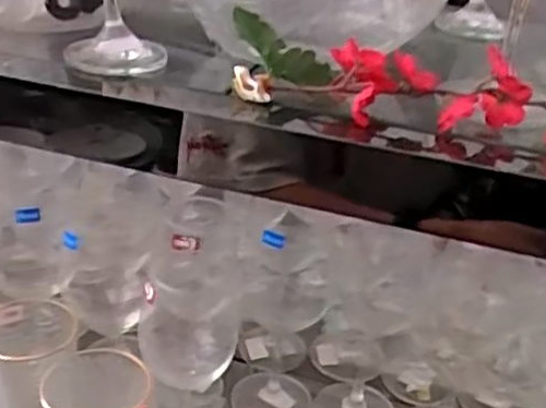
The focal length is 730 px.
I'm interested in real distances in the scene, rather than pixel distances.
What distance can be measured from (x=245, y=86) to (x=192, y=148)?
0.915 feet

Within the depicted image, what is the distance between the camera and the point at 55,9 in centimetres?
56.8

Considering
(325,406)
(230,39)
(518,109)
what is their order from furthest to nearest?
(325,406) > (230,39) > (518,109)

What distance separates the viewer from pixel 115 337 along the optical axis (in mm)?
619

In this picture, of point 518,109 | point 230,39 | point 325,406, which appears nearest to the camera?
point 518,109

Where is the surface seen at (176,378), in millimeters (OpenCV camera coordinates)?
(-78, 141, 590)

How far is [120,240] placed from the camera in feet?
2.247

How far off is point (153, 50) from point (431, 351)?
455 mm

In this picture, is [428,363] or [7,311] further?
[428,363]

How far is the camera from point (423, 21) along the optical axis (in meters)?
0.544

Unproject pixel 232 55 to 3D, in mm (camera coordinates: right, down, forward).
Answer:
(-31, -112, 557)

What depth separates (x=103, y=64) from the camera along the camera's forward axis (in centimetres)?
51.5

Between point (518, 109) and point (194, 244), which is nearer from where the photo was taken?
point (518, 109)

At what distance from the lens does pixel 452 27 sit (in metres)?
0.695

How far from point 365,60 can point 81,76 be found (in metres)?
0.198

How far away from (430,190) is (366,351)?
0.760 ft

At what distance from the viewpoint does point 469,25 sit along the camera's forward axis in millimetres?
697

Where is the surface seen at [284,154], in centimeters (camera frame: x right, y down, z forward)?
(1.1, -5.0, 74.1)

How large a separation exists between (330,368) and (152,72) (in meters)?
0.397

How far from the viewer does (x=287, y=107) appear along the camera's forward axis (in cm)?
48.2

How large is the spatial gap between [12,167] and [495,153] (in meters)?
0.610

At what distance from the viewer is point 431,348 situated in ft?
2.596

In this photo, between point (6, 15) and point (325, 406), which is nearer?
point (6, 15)
